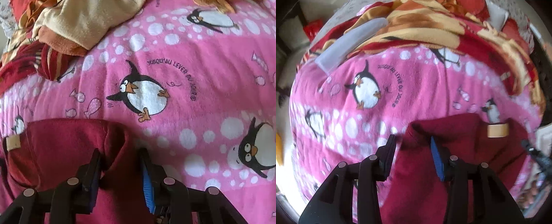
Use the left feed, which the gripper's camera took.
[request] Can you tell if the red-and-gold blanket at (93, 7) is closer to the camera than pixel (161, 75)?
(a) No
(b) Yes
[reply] (a)
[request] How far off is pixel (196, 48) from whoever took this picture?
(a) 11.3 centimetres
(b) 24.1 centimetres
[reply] (a)
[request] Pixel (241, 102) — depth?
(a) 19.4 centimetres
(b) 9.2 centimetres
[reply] (b)
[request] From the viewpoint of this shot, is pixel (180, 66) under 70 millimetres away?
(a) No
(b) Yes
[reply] (a)
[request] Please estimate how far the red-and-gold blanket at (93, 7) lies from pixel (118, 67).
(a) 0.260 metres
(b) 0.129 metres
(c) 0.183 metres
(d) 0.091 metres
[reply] (d)
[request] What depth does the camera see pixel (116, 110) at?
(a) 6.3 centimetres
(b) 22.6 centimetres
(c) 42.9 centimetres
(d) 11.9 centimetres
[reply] (d)
